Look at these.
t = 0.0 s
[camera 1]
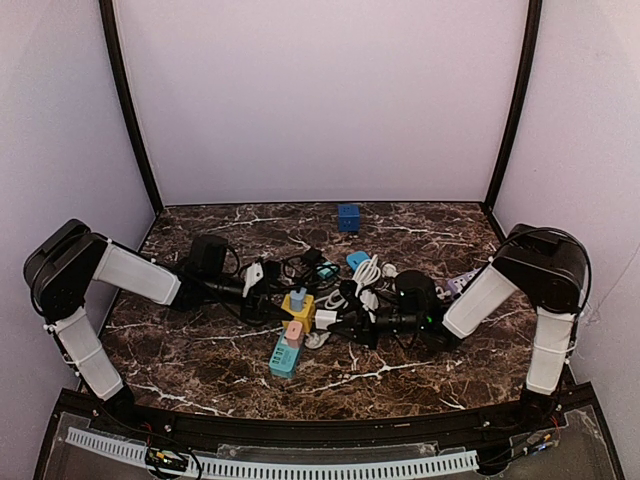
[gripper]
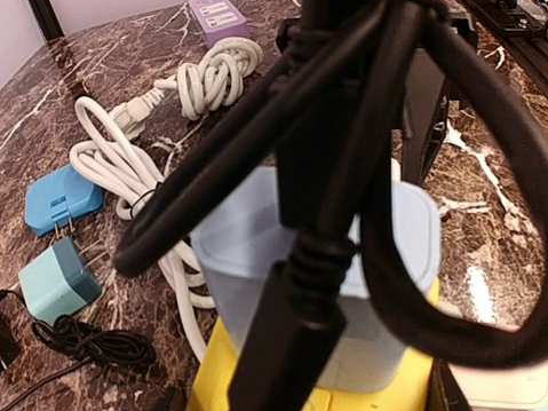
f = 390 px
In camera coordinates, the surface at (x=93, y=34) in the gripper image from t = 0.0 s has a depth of 572 millimeters.
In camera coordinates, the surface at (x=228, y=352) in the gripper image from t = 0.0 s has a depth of 99 millimeters.
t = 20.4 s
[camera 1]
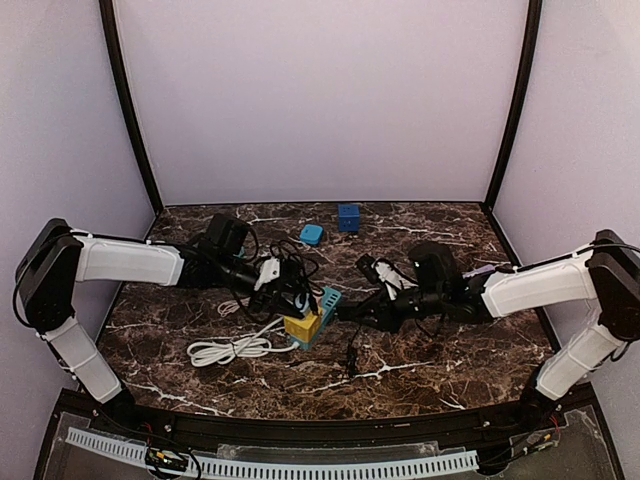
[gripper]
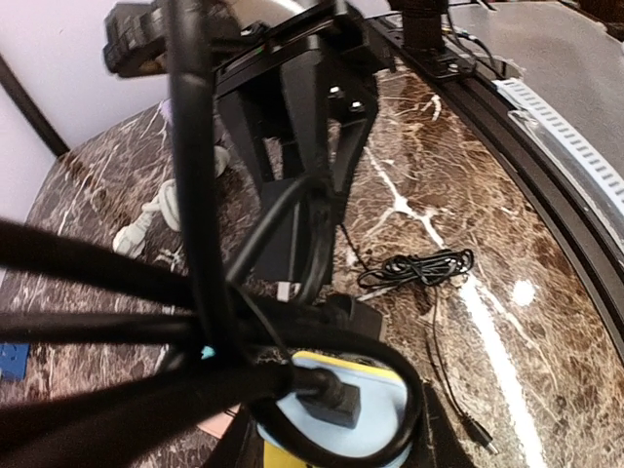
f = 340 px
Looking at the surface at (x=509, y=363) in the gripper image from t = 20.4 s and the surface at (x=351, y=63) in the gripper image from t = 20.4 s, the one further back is the surface at (x=509, y=363) in the gripper image from t = 20.4 s.
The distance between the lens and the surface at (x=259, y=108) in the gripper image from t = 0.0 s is 56 millimeters.
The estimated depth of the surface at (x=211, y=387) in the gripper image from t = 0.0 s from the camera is 93 millimeters.
